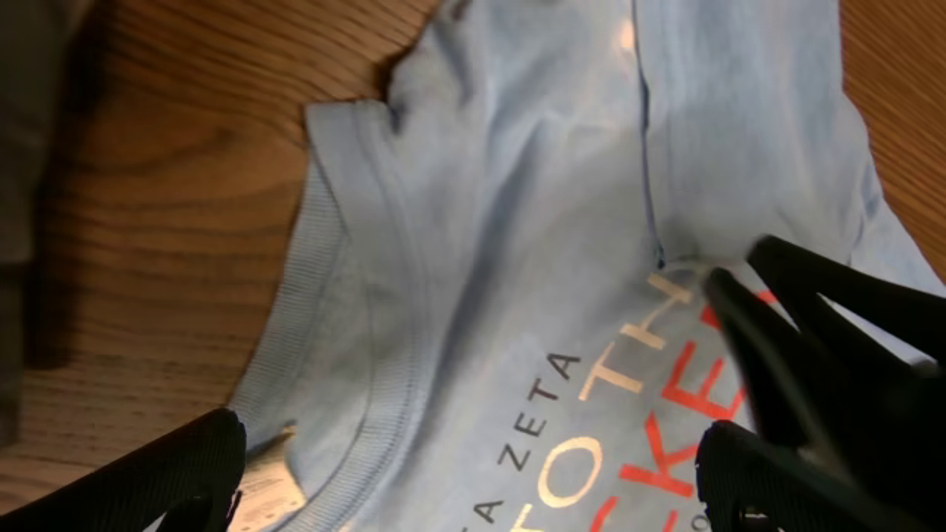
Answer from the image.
Input: How far is the small beige neck label in front of your fingers, counting only the gripper's forward direction? Tell me briefly.
Output: Still 5 cm.
Input: To line the tool tip up with the small beige neck label, do you move up or down in the image? Tell me briefly.
Output: Nudge it down.
Input: what's the side-to-side gap from the fingers to the small beige neck label
Tell me briefly.
Output: For the small beige neck label: 7 cm left.
